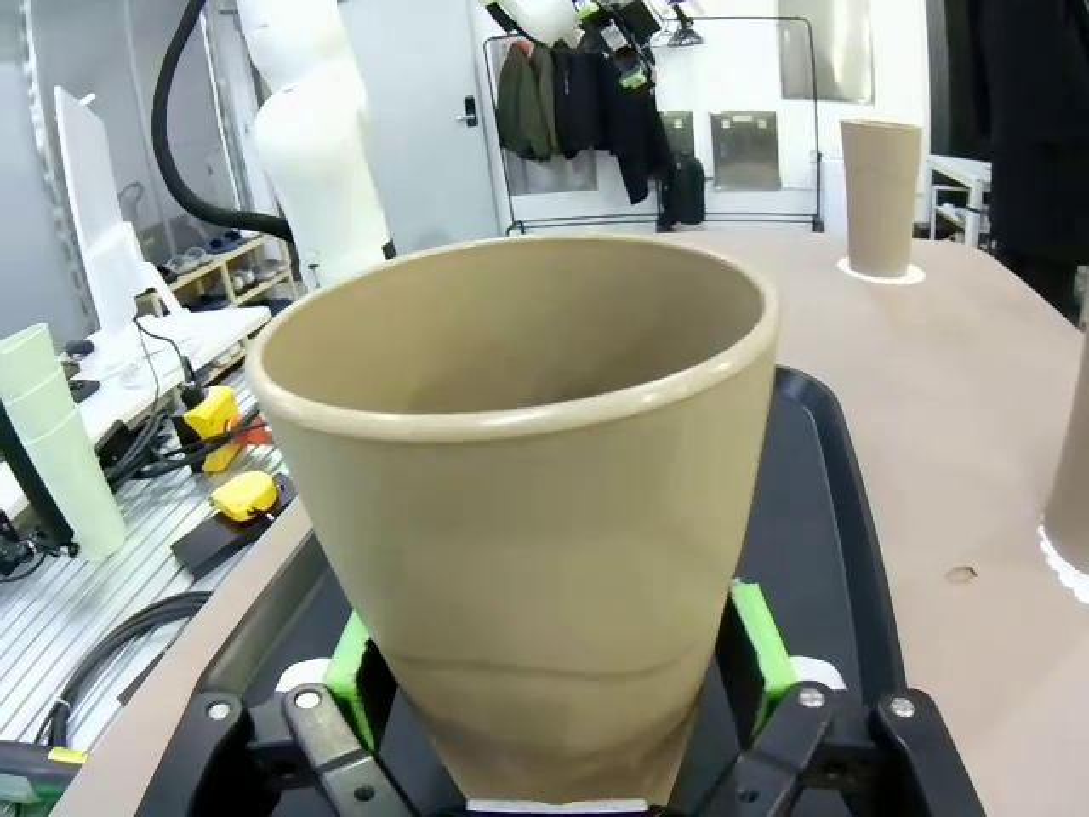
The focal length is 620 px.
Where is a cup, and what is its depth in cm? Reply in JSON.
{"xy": [547, 472], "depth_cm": 6.6}
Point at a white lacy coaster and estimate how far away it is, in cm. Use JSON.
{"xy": [912, 276], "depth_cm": 55.3}
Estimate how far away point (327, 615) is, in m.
0.26
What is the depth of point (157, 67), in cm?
244.5
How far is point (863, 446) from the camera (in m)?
0.32
